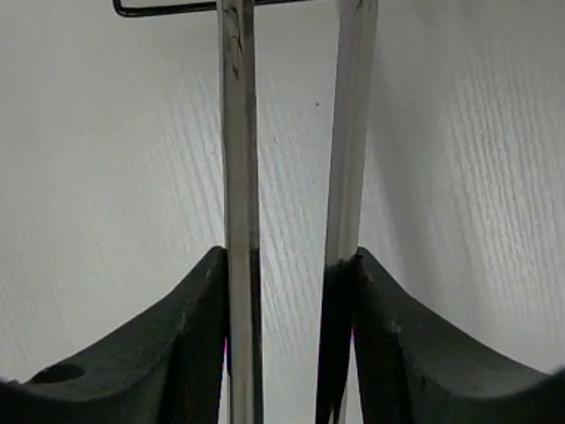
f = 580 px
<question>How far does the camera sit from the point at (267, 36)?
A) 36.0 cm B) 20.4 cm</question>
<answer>B</answer>
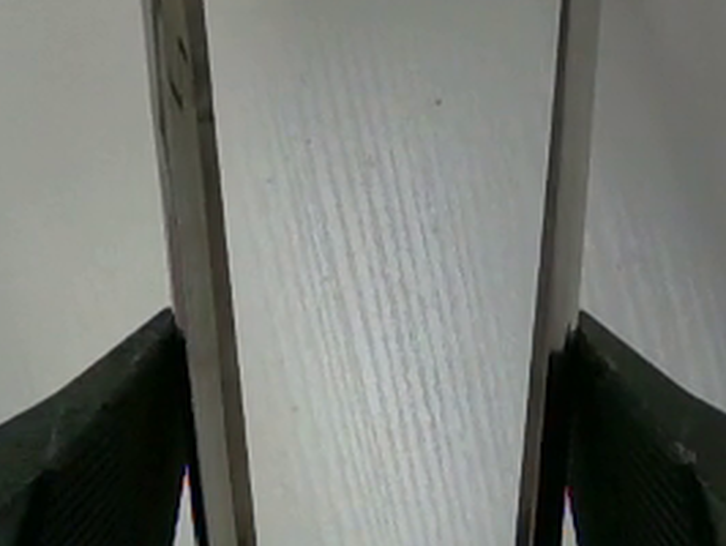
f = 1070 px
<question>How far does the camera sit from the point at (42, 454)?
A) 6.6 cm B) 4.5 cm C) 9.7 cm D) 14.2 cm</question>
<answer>C</answer>
